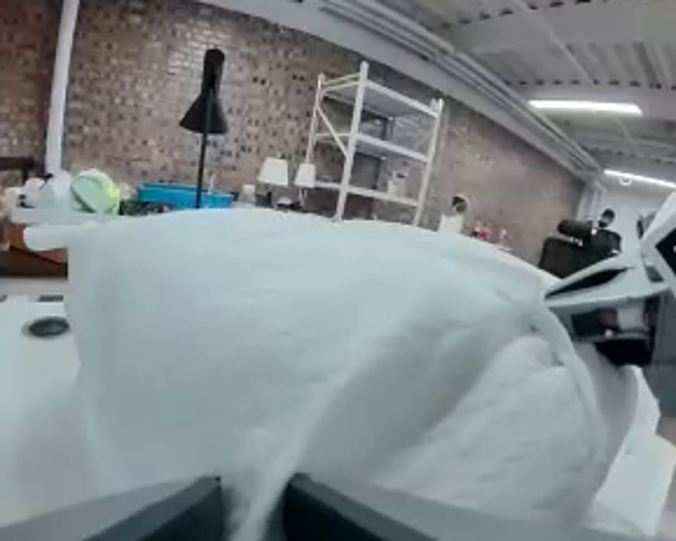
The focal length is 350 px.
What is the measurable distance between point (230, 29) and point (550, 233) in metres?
6.11

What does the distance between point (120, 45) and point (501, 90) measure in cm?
394.5

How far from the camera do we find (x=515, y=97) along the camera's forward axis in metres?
3.94

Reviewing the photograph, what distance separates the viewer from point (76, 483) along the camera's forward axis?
16.7 cm

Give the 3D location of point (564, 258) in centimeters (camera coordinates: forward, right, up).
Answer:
(319.8, 210.5, 13.5)

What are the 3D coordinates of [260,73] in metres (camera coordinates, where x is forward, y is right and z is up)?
(2.818, -0.586, 1.699)

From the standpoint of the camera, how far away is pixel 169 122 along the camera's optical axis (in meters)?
2.49

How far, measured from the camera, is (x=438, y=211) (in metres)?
4.46

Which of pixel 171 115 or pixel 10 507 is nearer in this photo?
pixel 10 507

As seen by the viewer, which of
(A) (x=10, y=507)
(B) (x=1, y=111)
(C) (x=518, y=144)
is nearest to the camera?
(A) (x=10, y=507)

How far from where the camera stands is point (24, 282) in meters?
0.53

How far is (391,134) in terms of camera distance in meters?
3.74

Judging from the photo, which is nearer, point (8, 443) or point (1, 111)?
point (8, 443)

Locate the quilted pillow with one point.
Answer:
[522, 418]

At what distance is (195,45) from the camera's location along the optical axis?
2.45 meters

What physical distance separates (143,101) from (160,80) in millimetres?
214

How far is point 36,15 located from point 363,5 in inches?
100.99

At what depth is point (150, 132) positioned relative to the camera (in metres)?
2.42
